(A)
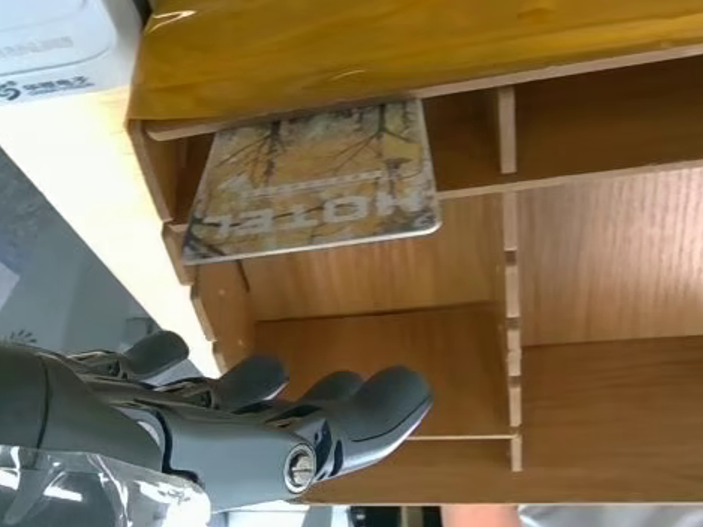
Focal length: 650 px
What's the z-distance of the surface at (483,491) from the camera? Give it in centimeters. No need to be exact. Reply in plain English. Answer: Its depth is about 25 cm.
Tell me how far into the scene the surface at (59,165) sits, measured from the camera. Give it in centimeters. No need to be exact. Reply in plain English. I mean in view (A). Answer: Around 28 cm.
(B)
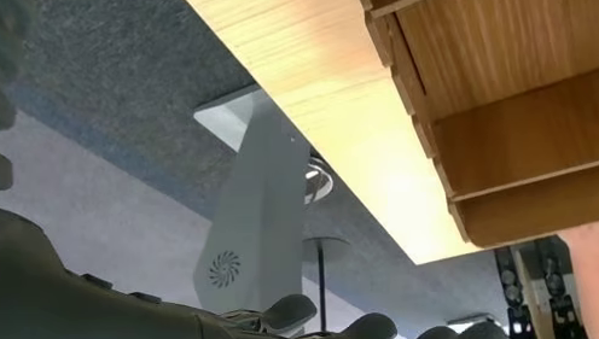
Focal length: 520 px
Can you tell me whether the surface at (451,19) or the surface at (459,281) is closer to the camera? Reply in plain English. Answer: The surface at (451,19) is closer to the camera.
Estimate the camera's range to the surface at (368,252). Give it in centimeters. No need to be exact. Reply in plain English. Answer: I'd say 247 cm.
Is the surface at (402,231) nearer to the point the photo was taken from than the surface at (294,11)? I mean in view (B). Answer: no
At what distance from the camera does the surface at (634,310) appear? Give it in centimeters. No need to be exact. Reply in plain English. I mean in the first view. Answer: Roughly 27 cm.
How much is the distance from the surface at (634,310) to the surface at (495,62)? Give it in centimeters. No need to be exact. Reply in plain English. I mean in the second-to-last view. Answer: It's about 15 cm.
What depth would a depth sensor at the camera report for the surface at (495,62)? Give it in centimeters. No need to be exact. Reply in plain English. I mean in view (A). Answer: Estimated at 16 cm.
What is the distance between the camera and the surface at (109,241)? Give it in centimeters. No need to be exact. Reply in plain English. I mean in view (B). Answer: Its depth is about 231 cm.
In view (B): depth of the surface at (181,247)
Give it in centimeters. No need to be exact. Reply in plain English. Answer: Roughly 238 cm from the viewpoint.
